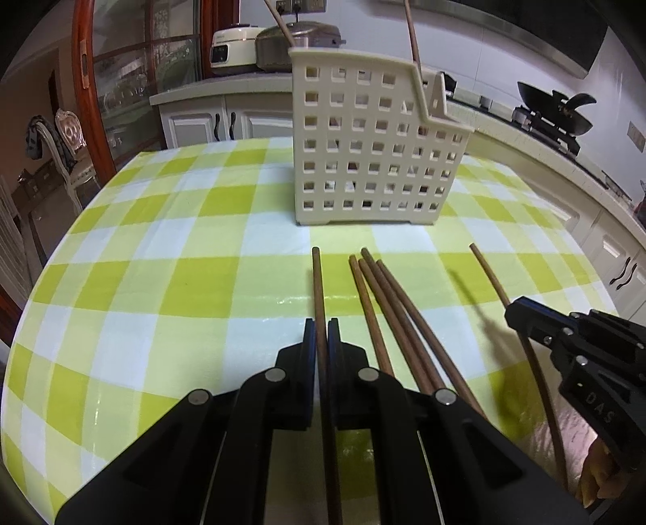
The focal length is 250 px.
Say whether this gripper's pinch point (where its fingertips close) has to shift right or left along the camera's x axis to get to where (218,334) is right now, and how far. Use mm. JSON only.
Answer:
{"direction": "left", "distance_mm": 67}

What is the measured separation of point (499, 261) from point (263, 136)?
67.3 centimetres

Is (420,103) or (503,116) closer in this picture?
(420,103)

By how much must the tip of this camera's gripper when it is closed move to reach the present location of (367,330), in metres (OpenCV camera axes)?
(0.029, 0.006, 0.025)

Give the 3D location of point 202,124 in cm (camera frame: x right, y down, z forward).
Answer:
(-40.3, -47.7, 67.5)

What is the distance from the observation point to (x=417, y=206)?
0.219m

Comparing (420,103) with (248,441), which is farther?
(420,103)

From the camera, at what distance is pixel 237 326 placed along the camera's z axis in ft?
0.498

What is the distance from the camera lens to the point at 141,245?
19.8 centimetres

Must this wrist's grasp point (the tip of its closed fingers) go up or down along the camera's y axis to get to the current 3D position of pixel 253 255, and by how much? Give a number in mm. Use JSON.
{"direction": "up", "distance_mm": 43}

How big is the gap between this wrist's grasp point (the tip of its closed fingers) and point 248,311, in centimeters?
5.8

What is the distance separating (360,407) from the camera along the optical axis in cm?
7.0

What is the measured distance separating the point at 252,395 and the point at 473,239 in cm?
25.1

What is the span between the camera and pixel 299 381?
78mm

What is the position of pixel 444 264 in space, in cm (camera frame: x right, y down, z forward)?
(10.6, -0.1, 19.9)

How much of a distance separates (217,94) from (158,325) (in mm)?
725

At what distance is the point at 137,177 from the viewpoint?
30.0 centimetres

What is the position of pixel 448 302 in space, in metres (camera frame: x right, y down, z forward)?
(0.096, 0.028, 0.172)

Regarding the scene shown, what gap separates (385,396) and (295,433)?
0.071 metres

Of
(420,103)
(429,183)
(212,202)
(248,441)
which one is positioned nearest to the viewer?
(248,441)

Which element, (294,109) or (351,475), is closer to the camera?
(351,475)

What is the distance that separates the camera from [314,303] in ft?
0.549

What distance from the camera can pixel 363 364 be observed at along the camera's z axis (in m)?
0.092

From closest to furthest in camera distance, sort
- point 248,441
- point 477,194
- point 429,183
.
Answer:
1. point 248,441
2. point 429,183
3. point 477,194

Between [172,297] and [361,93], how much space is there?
19.7cm

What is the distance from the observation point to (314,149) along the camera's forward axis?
0.167 meters
